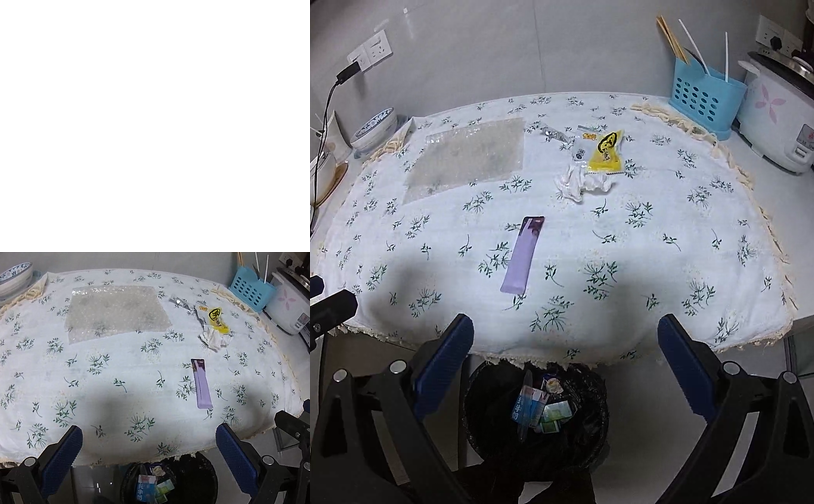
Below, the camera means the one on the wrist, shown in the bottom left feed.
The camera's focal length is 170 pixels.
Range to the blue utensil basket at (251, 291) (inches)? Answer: 18.3 inches
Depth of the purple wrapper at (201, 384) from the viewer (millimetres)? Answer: 292 millimetres
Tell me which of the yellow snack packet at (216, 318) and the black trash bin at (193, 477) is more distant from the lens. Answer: The black trash bin
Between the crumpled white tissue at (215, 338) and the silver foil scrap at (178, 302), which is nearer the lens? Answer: The crumpled white tissue
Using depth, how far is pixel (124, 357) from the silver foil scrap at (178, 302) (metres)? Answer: 0.246 metres
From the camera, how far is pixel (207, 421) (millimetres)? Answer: 260 millimetres
